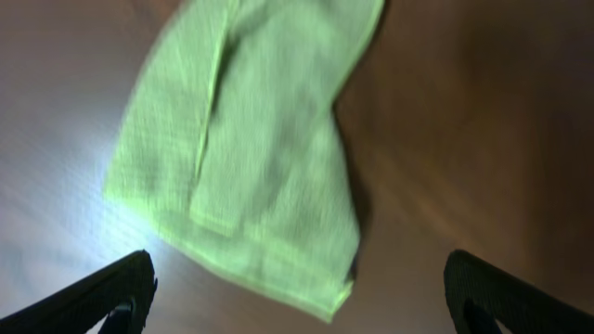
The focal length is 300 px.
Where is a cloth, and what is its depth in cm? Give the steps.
Location: (227, 170)
Edges: (120, 137), (343, 159)
Span in pixels = √((343 − 120)² + (159 − 137)²) = 224 px
Physical span ≈ 16.5 cm
Depth = focal length × physical span / span in pixels = 300 × 16.5 / 224 = 22.1 cm
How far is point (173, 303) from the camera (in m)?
0.26
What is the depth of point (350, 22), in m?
0.21
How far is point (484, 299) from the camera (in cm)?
7.3
